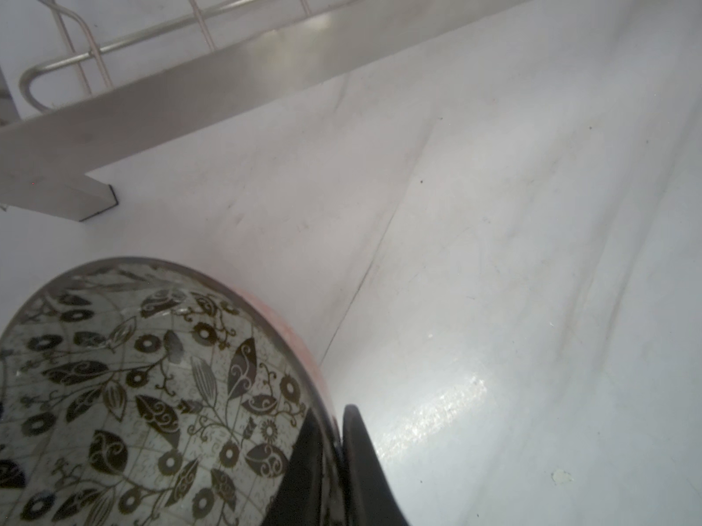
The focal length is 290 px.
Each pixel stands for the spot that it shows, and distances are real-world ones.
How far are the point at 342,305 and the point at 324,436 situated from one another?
0.071m

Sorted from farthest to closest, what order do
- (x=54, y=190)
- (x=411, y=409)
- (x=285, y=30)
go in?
(x=411, y=409) > (x=54, y=190) > (x=285, y=30)

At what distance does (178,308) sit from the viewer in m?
0.112

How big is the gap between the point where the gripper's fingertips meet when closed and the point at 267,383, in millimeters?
43

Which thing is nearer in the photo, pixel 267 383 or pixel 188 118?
pixel 188 118

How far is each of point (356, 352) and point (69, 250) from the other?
0.145m

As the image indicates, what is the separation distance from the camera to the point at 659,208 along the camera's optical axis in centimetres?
17.0

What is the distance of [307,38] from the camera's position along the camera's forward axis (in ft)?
0.278

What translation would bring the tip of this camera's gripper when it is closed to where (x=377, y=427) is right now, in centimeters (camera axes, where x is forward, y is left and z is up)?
(5.3, -1.9, -2.7)

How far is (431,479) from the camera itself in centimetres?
15.0

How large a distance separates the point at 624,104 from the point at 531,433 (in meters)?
0.173

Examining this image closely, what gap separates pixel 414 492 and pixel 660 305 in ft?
0.521

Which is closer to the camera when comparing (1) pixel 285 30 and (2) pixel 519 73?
(1) pixel 285 30

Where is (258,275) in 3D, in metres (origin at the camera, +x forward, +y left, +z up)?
(0.142, 0.046, -0.006)

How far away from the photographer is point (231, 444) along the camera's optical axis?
0.408ft

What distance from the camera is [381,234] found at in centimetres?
15.0

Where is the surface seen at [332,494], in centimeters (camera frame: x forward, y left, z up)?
(7.5, 0.5, -5.4)

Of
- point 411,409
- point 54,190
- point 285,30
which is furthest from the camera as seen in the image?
point 411,409

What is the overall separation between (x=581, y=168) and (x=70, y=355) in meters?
0.240

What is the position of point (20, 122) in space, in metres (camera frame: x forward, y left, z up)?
(0.068, 0.083, 0.033)

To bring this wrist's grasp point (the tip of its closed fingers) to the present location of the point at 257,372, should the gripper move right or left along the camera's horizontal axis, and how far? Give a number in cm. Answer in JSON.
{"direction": "left", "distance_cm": 3.4}

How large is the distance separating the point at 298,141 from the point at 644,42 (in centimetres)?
20.1

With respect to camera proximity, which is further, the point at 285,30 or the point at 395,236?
the point at 395,236

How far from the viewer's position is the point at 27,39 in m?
0.132

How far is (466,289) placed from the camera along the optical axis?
0.509 feet

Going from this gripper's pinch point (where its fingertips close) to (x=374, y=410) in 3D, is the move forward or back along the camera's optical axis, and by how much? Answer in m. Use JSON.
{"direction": "forward", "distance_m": 0.053}

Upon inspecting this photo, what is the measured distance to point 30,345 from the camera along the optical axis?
0.268 feet
